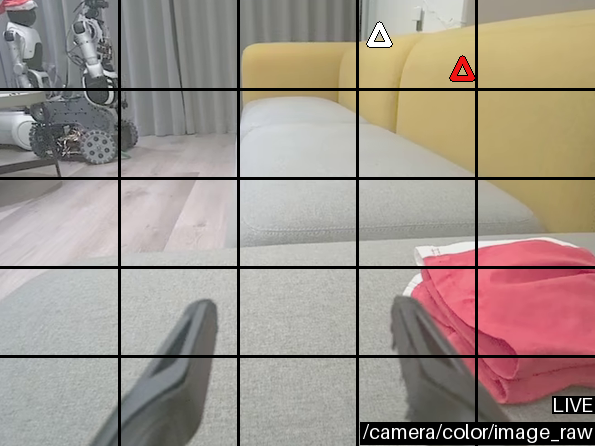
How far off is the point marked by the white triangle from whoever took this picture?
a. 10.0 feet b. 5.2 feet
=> a
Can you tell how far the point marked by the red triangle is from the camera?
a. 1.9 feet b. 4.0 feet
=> b
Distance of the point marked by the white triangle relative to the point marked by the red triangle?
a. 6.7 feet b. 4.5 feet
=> a
